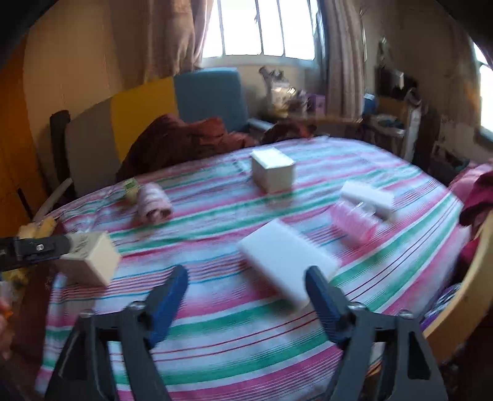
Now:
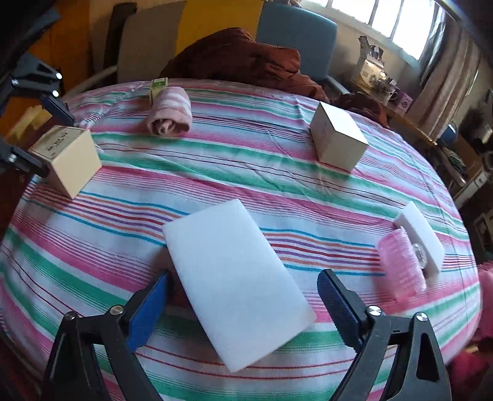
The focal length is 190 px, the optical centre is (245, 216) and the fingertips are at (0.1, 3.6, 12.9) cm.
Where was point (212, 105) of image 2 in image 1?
[178, 188]
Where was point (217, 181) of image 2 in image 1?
[211, 235]
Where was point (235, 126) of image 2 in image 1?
[202, 197]
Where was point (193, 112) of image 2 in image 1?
[169, 198]
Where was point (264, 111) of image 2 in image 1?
[215, 178]
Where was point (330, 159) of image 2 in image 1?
[275, 188]
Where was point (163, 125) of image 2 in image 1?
[154, 215]
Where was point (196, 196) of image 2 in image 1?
[203, 249]
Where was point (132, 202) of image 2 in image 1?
[162, 269]
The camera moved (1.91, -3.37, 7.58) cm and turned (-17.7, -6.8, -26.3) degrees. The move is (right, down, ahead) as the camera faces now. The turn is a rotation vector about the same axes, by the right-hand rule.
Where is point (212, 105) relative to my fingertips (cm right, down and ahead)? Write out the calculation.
In image 1: (178, 188)
Lens distortion: too large to triangulate
Depth ≈ 26.1 cm
Right of the camera ≈ -5.3 cm
Down from the camera ≈ -17.6 cm
Offset = (right, down, depth) − fingertips = (-5.3, -17.6, 26.1) − (0.1, 3.6, 12.9) = (-5.4, -21.2, 13.2) cm
Between the fingers? no
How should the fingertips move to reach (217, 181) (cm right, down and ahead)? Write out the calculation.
In image 1: (211, 235)
Lens distortion: small
With the camera's turn undone = (211, 235) rotated by (17.7, 6.8, 26.3) degrees = (241, 166)
Parallax in x = 241 − 217 = 24 px
Pixels from centre = 241 − 245 = -4 px
Depth = (focal length × move right − pixels from centre × move ahead) / parallax = (190 × 1.91 − (-4) × 7.58) / 24 = (362.9 − (-30.32)) / 24 = 393.22 / 24 = 16.4 cm
Right of the camera = (x − centre x) × depth / focal length = (217 − 245) × 16.4 / 190 = -2.4 cm
Down from the camera = (y − centre y) × depth / focal length = (181 − 216) × 16.4 / 190 = -3.0 cm
Offset = (right, down, depth) − fingertips = (-2.4, -3.0, 16.4) − (0.1, 3.6, 12.9) = (-2.5, -6.6, 3.5) cm
Between the fingers? no
